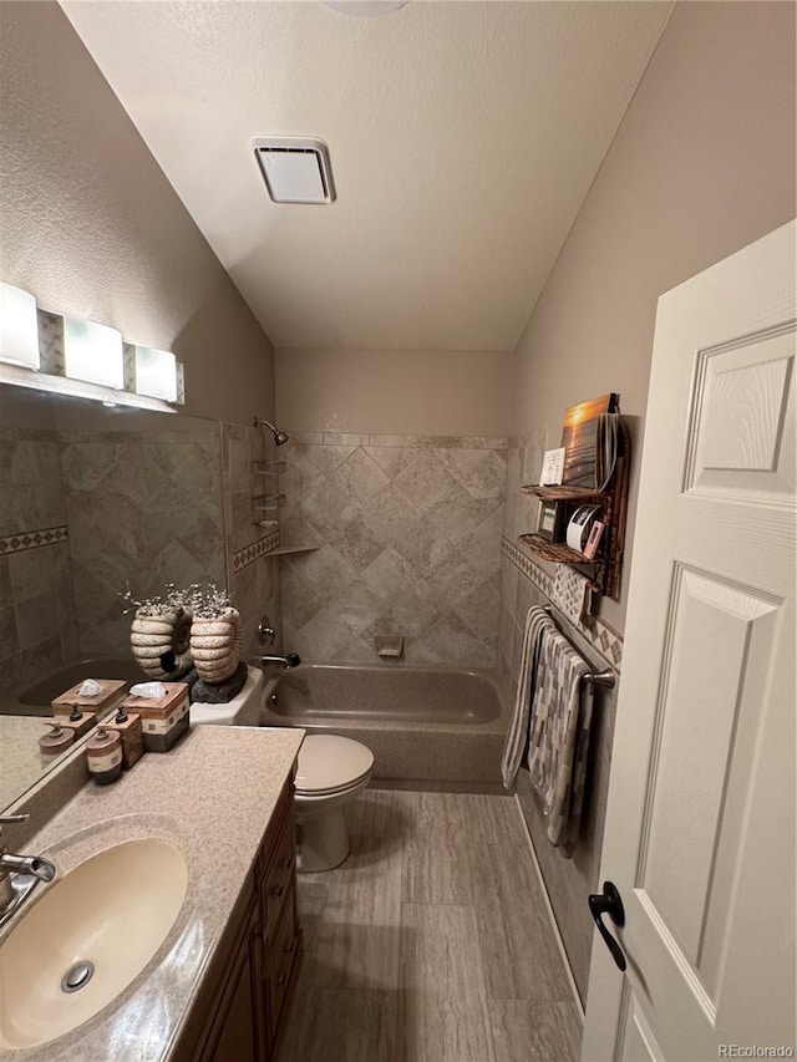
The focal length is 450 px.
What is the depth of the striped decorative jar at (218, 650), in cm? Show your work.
Endpoints: (226, 607), (226, 680)
Actual size: about 27.1 cm
Size in the image = 680 - 607 = 73 px
Depth = focal length * actual size / size in the image = 450 * 27.1 / 73 = 167.1 cm
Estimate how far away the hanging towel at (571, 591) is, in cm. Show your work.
Endpoints: (572, 568), (572, 623)
Actual size: about 19.2 cm
Size in the image = 623 - 568 = 55 px
Depth = focal length * actual size / size in the image = 450 * 19.2 / 55 = 157.1 cm
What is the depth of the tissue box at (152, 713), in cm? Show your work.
Endpoints: (156, 682), (156, 752)
Actual size: about 20.6 cm
Size in the image = 752 - 682 = 70 px
Depth = focal length * actual size / size in the image = 450 * 20.6 / 70 = 132.4 cm
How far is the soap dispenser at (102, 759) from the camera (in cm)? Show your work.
Endpoints: (101, 726), (106, 785)
Actual size: about 15.3 cm
Size in the image = sqrt((106 - 101)^2 + (785 - 726)^2) = 59 px
Depth = focal length * actual size / size in the image = 450 * 15.3 / 59 = 116.7 cm
